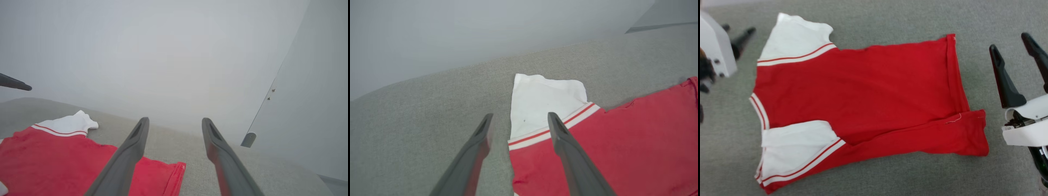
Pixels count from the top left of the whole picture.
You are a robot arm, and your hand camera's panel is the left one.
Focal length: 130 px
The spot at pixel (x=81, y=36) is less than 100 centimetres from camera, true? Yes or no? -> yes
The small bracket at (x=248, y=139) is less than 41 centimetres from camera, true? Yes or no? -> no
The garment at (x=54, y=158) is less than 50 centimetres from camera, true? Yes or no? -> yes
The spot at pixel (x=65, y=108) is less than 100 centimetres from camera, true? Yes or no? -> yes
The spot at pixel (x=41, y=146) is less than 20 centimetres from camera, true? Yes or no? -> no
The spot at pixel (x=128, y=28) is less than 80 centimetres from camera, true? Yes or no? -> yes
